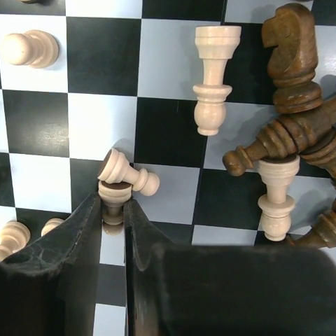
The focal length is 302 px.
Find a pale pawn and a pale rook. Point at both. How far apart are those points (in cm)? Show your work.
Pale pawn: at (114, 192), depth ≈ 13.6 cm
Pale rook: at (214, 77), depth ≈ 11.7 cm
Gap across the image ≈ 6.1 cm
Depth gap = 13.6 − 11.7 = 1.9 cm
Distance = √(gap across the image² + depth gap²) = √(6.1² + 1.9²) = 6.4 cm
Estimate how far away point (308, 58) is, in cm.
10.6
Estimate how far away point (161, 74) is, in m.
0.129
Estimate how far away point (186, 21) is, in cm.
12.0
